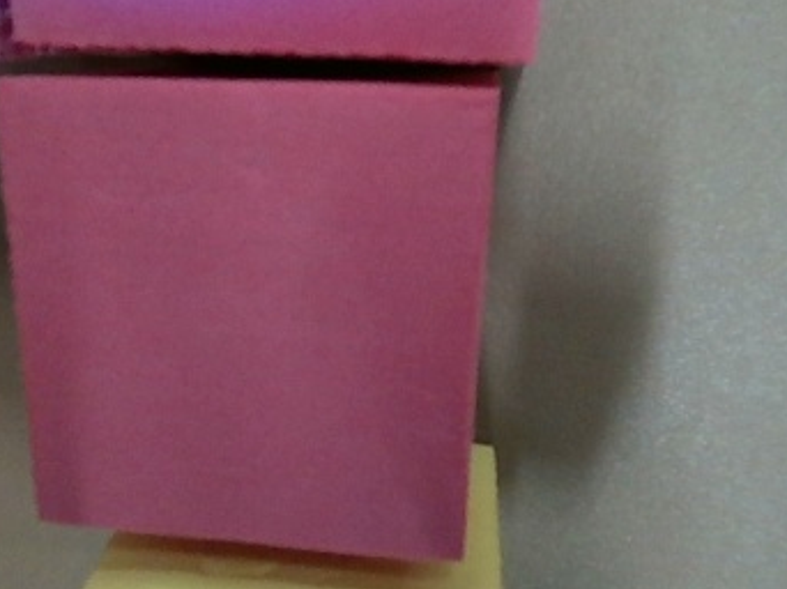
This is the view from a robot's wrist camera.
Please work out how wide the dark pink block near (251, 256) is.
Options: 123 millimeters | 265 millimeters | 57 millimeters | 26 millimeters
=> 57 millimeters
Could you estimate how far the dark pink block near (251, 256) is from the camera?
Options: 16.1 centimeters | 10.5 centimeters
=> 10.5 centimeters
